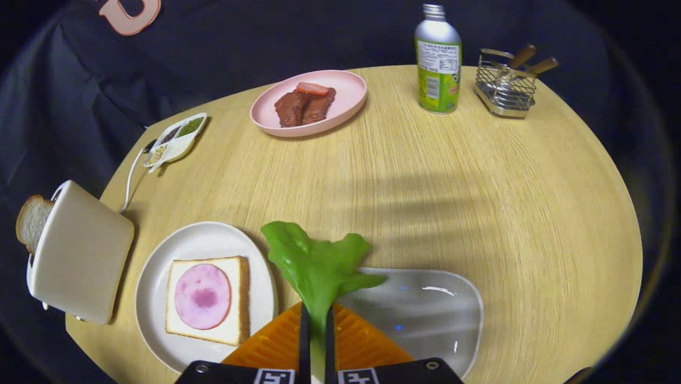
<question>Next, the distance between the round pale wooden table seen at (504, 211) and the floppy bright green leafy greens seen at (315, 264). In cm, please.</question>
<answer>19.8 centimetres</answer>
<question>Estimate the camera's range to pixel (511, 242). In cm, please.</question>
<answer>19.0 centimetres, roughly.</answer>
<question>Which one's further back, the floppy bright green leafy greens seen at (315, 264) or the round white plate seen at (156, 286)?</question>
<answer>The round white plate.</answer>
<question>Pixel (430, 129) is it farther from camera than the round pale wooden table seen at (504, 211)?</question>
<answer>yes</answer>
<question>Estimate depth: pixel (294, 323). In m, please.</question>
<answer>It's 0.113 metres away.</answer>
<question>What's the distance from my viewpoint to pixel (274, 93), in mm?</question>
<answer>Depth: 423 millimetres.</answer>
